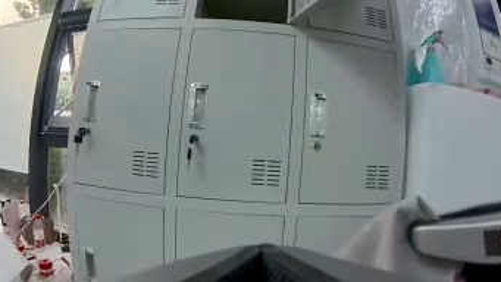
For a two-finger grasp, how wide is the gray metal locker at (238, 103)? 10.0 inches
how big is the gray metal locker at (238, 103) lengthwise 16.5 inches
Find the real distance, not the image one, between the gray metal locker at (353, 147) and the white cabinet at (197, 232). 17.4 inches
